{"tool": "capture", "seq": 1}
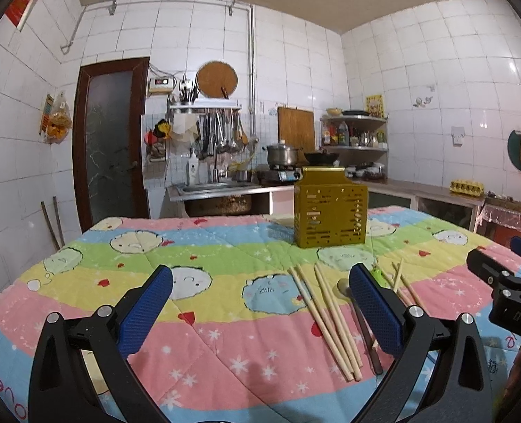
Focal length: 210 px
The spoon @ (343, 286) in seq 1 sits 27.5 cm from the camera.
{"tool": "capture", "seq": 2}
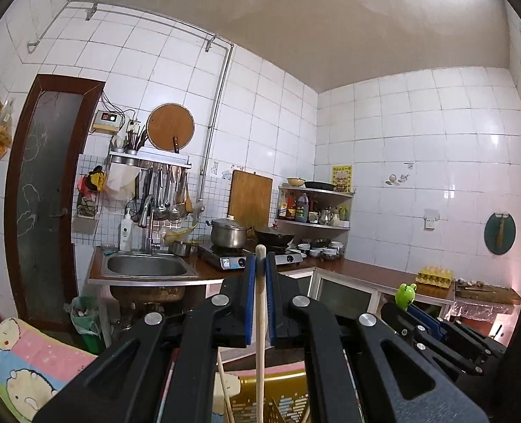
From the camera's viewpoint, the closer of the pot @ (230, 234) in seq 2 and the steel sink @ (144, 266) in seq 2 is the steel sink.
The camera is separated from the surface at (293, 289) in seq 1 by 28.4 cm.
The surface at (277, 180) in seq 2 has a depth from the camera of 208.1 cm.
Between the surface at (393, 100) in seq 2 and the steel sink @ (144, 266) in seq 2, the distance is 252.1 cm.
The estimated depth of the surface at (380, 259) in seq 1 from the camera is 34.9 cm.
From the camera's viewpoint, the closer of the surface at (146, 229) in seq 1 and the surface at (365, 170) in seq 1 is the surface at (146, 229) in seq 1.
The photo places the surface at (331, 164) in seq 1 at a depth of 175.0 cm.
